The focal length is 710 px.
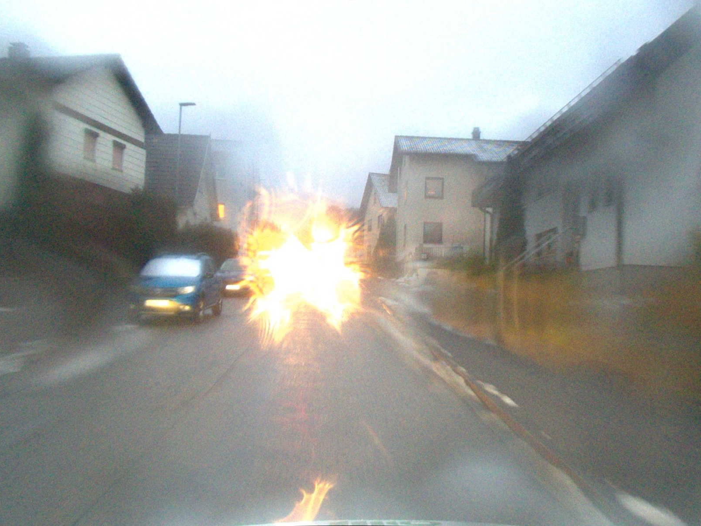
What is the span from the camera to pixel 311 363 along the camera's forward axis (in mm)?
10544

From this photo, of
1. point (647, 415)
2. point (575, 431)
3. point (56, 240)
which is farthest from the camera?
point (56, 240)

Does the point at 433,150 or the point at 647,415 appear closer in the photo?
the point at 647,415

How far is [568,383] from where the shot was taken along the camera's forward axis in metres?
8.39

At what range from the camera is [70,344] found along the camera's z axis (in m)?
11.8

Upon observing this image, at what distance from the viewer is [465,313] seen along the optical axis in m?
19.1

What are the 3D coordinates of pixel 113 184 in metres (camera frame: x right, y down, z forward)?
(-9.94, -3.12, 29.68)

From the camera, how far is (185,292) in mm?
16112

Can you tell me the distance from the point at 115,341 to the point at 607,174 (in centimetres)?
1072

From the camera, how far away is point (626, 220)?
14.4m

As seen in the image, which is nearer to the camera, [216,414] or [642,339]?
[216,414]

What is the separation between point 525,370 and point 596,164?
26.9 feet

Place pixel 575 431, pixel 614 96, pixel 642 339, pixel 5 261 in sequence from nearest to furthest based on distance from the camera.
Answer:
1. pixel 575 431
2. pixel 642 339
3. pixel 614 96
4. pixel 5 261

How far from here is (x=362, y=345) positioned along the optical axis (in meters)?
12.6

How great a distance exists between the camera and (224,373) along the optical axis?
9.57 meters

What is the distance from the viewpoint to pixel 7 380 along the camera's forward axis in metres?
8.69

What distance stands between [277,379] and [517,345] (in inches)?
198

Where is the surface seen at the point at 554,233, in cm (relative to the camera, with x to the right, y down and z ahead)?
(535, -73, 1856)

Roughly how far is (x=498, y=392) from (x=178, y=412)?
3.50 metres

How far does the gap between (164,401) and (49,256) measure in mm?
12992

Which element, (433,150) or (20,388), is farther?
(433,150)

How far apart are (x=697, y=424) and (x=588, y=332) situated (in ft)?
15.5

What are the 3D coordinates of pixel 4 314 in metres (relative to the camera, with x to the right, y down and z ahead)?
(-7.72, 1.09, 15.75)
